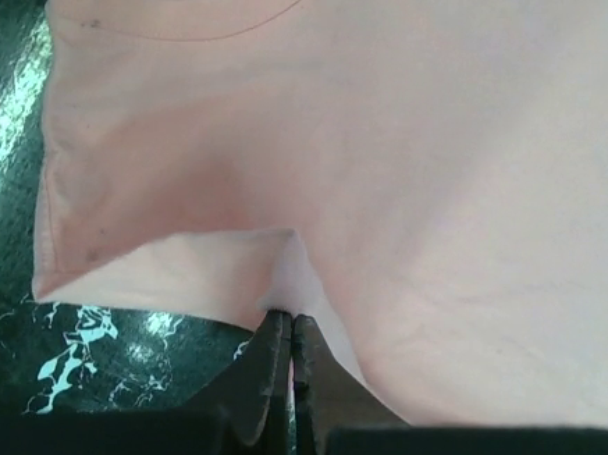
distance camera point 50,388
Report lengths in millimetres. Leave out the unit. 304
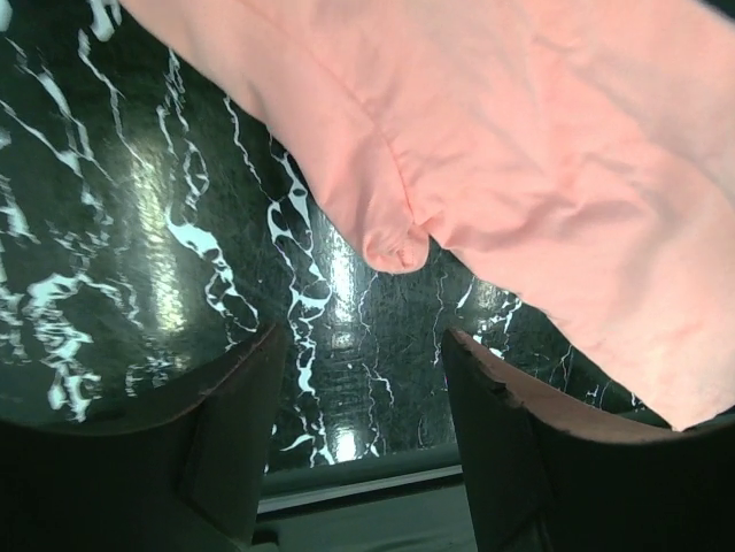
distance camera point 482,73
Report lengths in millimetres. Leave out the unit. 252
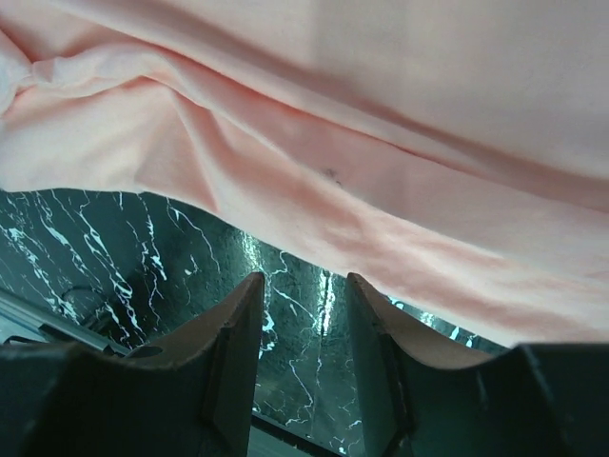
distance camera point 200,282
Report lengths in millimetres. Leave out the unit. 290
